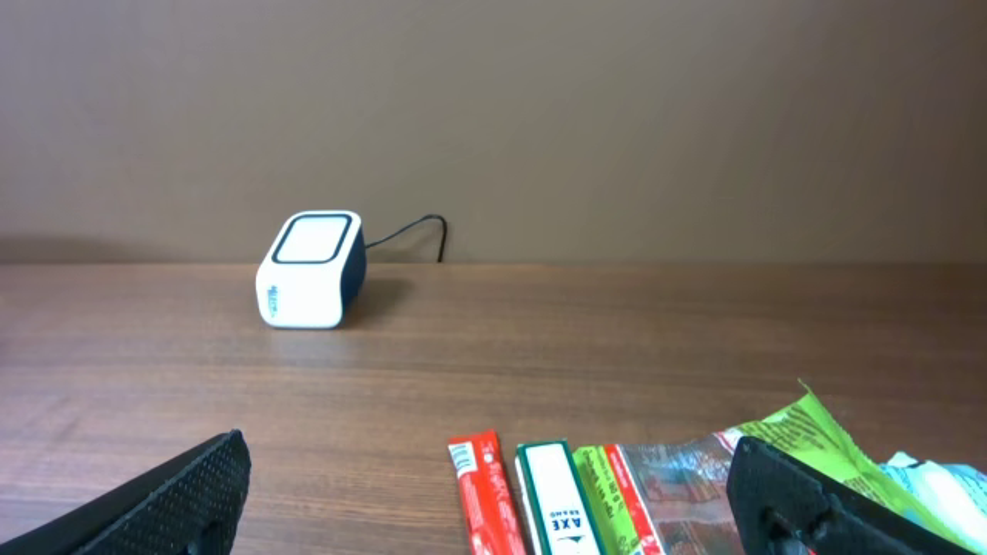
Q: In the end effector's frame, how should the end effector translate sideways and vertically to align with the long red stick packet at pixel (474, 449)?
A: left 1.1 cm / down 17.8 cm
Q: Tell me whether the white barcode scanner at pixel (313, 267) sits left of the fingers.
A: yes
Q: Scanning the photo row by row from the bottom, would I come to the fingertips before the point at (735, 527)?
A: no
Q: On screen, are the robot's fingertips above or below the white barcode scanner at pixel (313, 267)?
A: below
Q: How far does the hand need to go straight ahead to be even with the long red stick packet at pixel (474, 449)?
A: roughly 18.9 cm
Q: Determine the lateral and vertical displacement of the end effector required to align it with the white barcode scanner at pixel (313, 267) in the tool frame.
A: left 17.6 cm / down 12.6 cm
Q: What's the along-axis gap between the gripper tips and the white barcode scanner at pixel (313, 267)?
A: roughly 38.1 cm
